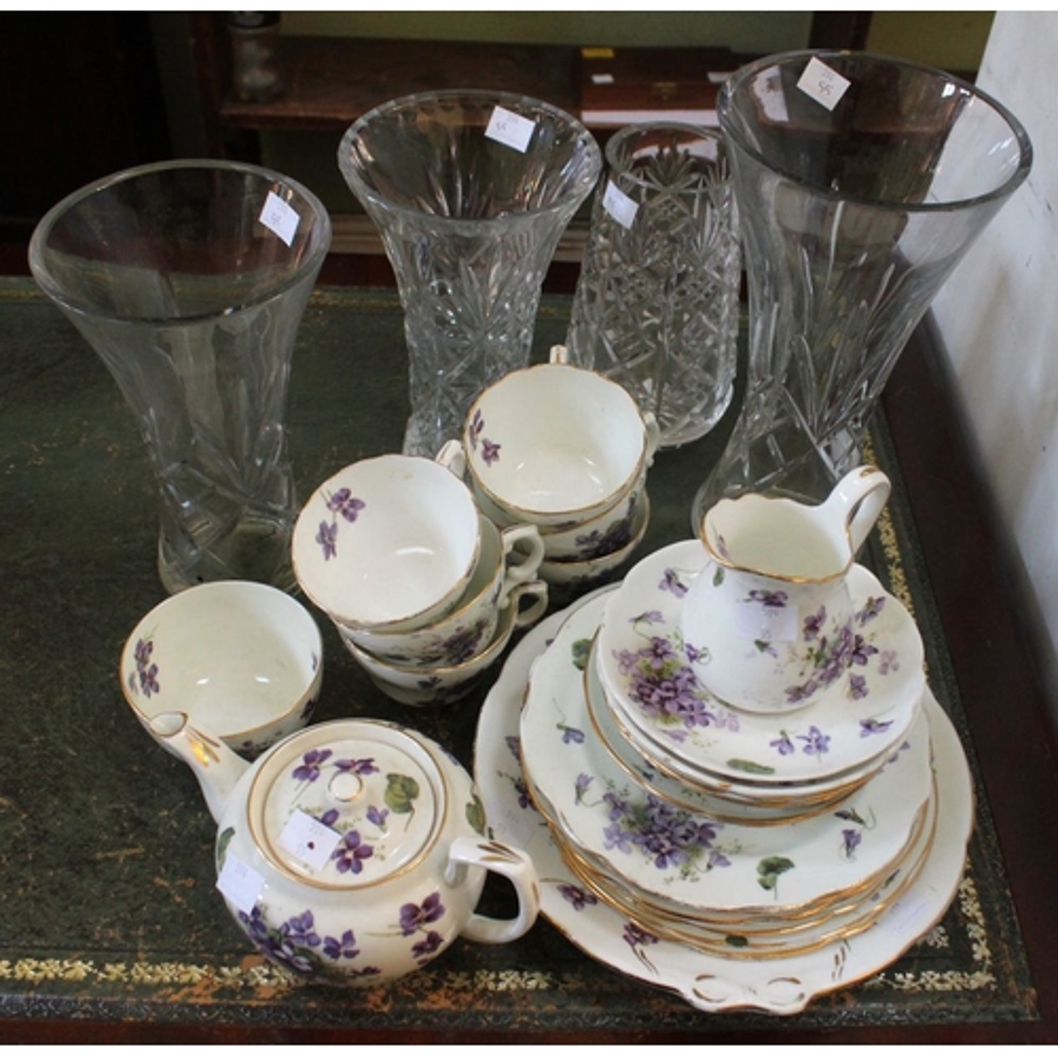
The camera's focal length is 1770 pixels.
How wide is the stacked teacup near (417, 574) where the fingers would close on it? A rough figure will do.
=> 9 cm
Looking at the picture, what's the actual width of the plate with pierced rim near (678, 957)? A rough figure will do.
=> 19 cm
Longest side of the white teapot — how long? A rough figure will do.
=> 17 cm
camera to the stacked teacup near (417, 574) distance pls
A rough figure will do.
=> 87 cm
